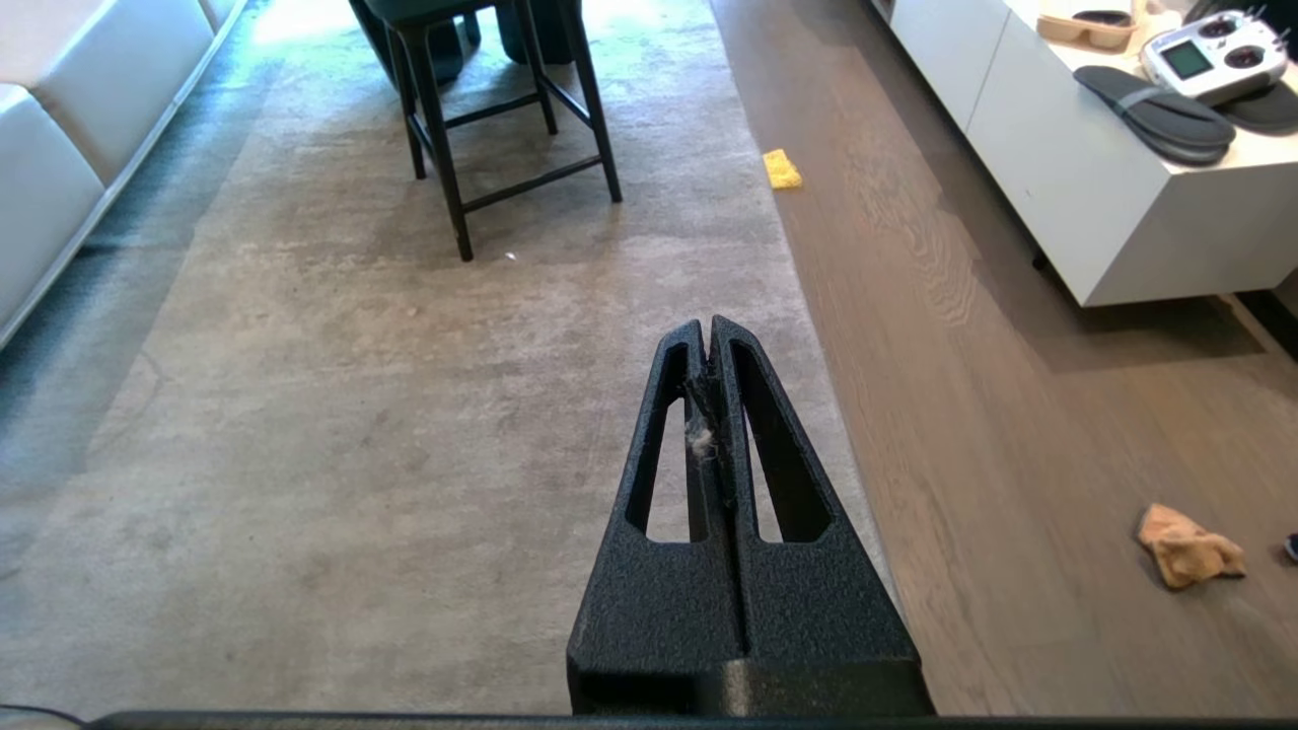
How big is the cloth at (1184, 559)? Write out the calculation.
Actual size ≈ 10.9 cm
Endpoints: (1169, 588), (1203, 527)
Size in pixels = √((1203 - 1169)² + (588 - 527)²) = 70 px
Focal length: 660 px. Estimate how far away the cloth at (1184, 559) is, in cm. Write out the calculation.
Distance = focal length × actual size / size in pixels = 660 × 10.9 / 70 = 102.8 cm
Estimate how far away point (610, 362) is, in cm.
130.9
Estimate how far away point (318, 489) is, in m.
1.164
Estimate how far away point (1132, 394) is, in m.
1.220
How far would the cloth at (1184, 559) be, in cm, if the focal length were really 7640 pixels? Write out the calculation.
Distance = focal length × actual size / size in pixels = 7640 × 10.9 / 70 = 1189.7 cm
